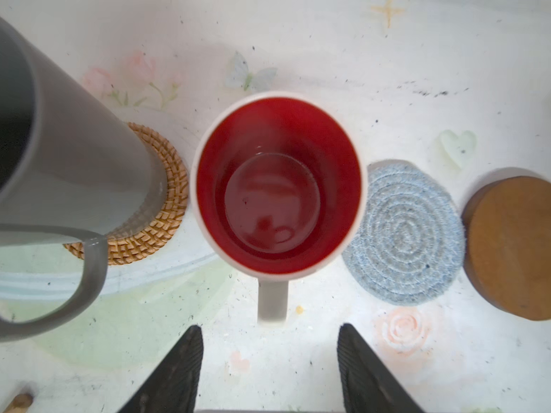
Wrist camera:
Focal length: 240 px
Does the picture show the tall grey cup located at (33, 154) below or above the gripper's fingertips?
above
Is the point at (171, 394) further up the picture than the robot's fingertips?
no
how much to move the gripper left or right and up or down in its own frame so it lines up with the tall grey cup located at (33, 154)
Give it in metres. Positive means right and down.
(-0.075, -0.067)
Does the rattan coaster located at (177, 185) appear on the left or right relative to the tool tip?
left
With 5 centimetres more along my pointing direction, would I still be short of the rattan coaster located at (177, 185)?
yes
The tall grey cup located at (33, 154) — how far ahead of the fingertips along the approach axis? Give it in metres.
0.014
